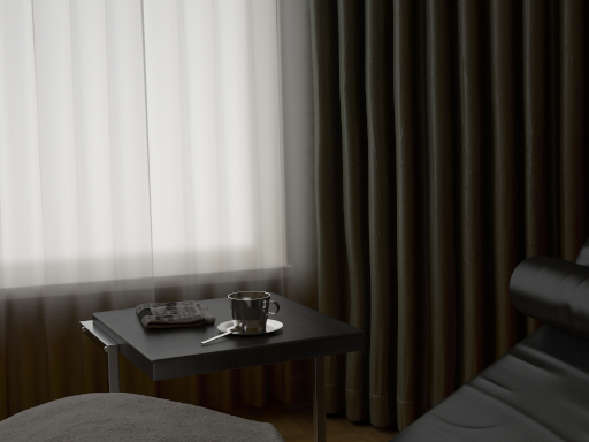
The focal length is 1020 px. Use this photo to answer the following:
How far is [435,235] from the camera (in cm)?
302

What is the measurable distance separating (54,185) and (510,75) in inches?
54.8

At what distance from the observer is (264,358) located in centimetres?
220

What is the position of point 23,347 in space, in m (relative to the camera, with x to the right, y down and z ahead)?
(-0.83, 0.39, 3.12)

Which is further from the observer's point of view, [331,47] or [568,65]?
[331,47]

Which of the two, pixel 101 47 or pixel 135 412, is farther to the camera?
pixel 101 47

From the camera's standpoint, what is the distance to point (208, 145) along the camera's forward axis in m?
3.22

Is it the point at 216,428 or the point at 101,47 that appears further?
the point at 101,47

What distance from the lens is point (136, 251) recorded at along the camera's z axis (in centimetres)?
318

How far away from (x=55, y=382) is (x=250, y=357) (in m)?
1.16

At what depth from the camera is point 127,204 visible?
10.3ft

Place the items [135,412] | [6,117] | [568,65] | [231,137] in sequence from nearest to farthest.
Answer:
[135,412] < [568,65] < [6,117] < [231,137]

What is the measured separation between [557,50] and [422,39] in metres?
0.40

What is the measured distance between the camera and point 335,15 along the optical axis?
3.17 meters

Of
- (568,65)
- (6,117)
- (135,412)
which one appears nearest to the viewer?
(135,412)

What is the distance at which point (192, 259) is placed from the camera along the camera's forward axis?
3.21 metres

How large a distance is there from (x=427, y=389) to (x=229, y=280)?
70cm

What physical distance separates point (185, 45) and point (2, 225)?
0.79m

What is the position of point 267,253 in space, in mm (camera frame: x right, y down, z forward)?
(-89, 106, 3321)

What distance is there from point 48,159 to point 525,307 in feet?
5.22

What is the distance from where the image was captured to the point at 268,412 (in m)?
3.40

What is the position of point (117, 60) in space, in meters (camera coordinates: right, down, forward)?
(-0.54, -0.49, 3.08)

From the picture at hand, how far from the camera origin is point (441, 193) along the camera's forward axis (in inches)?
118
